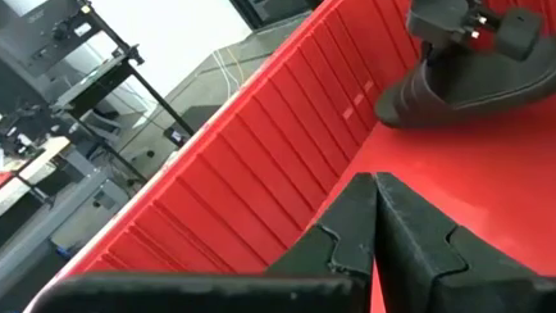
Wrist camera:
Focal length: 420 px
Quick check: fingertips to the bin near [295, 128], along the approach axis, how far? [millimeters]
Still 415 mm.
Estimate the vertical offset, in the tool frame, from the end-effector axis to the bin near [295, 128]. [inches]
It's 5.6 in down.
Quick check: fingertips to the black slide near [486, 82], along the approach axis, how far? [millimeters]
Still 349 mm.
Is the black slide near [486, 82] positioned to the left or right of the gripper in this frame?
My answer: right.
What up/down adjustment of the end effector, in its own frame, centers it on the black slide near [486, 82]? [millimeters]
It's 62 mm down in the gripper's frame.
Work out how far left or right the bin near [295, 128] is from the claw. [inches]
It comes to 2.6 in left.
